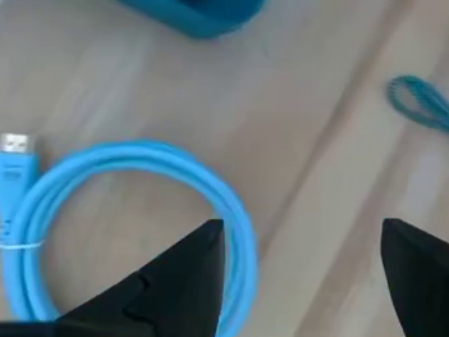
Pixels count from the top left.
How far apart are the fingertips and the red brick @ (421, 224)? This image doesn't seem to have a red brick in it.
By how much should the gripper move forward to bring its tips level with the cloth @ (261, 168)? The camera can't see the cloth from here.
What is the lateral distance, with direction, from the gripper tips to the light-blue coil @ (127, 227)? 8.7 centimetres left
